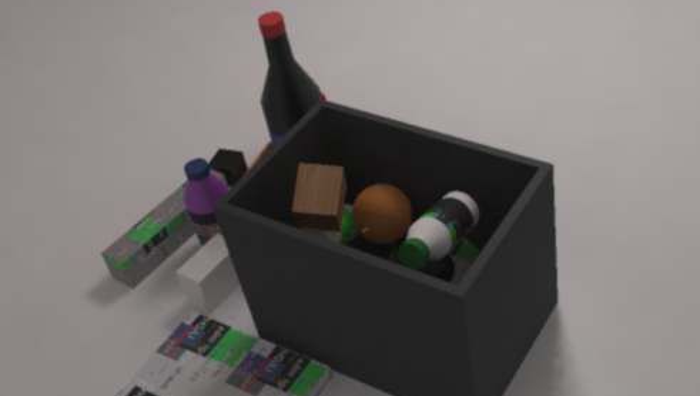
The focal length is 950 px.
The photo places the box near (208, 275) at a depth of 1.18 m.
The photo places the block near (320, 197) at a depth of 1.01 m.
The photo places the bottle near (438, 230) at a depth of 0.96 m.
